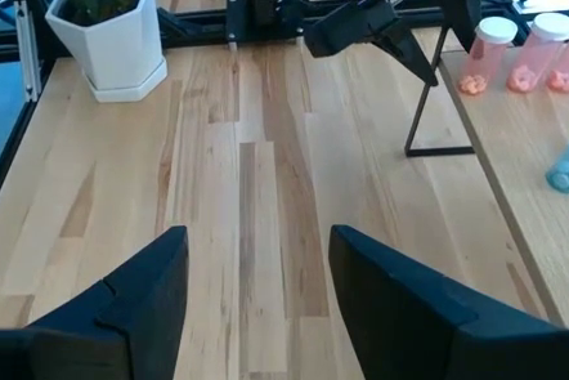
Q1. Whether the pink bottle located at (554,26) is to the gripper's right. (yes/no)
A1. Yes

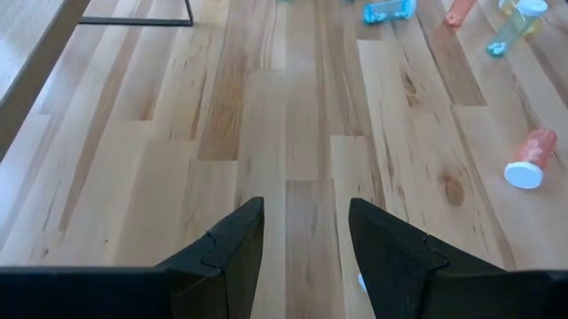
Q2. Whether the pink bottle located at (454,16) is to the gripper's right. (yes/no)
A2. Yes

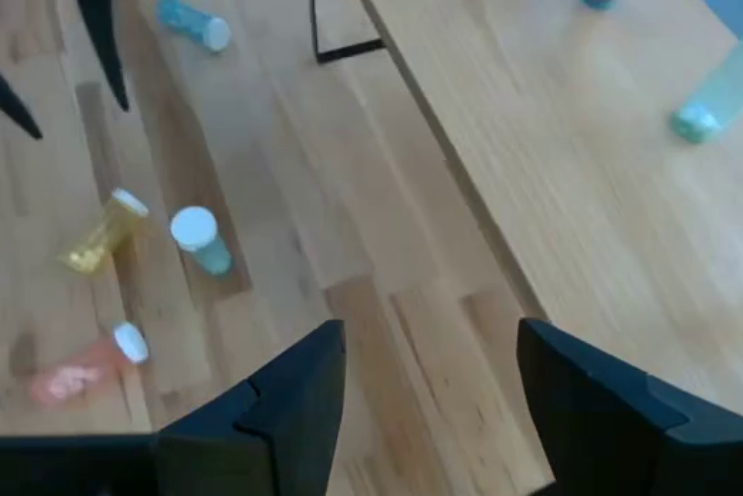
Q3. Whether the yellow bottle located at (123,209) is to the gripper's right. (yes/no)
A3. No

